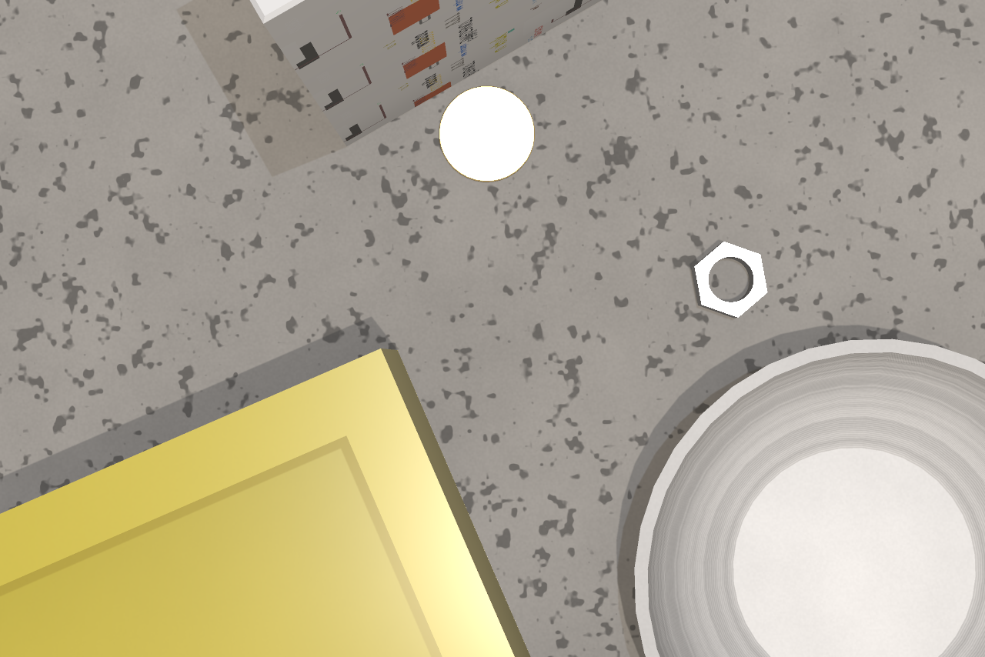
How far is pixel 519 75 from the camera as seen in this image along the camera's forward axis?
1.629 feet

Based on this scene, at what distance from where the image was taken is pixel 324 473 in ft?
1.61

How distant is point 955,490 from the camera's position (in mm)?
490

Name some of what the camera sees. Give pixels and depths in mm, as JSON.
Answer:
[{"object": "nut", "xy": [752, 271], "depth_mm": 487}]

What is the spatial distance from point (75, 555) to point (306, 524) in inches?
2.22

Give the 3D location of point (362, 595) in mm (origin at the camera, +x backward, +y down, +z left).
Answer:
(-492, 64, 31)

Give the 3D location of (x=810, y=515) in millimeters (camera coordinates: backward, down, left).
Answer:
(-491, 45, -77)

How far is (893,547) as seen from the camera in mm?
491

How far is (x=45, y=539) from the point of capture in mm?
420

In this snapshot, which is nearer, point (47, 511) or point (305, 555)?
point (47, 511)

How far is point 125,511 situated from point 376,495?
0.170 ft

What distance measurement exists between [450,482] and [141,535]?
3.11 inches

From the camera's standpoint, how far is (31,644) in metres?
0.49

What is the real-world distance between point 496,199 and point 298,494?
3.39 inches

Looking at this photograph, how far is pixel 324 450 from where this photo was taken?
0.49 metres

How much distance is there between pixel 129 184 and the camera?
49.6 cm
